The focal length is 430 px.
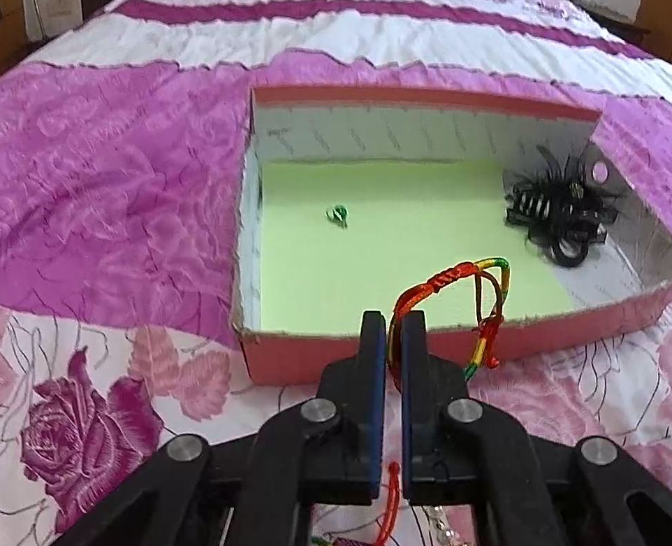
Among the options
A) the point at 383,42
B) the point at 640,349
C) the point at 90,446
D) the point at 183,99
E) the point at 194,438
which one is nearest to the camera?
the point at 194,438

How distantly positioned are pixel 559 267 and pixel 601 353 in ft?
0.24

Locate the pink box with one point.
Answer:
[573, 334]

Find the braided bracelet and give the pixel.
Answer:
(455, 296)

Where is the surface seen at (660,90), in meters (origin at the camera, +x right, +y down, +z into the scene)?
(0.632, -0.345, 0.608)

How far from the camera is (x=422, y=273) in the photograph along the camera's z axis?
0.879 ft

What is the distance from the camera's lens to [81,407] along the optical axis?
0.18 meters

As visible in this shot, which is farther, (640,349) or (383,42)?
(383,42)

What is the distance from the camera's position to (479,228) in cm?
29.8

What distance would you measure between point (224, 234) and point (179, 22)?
2.100 ft

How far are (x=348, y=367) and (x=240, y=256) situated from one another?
0.428 feet

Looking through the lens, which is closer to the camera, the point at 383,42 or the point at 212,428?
the point at 212,428

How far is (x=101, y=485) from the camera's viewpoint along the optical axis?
16.0 cm

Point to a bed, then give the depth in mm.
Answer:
[70,194], 288 mm

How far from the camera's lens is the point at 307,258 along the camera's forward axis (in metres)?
0.27

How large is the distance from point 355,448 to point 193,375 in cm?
15.3

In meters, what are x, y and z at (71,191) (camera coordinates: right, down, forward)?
(-0.211, -0.056, 0.289)

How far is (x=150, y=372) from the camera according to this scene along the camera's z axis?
0.20 meters

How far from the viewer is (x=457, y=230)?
0.974 ft

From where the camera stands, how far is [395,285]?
10.24 inches
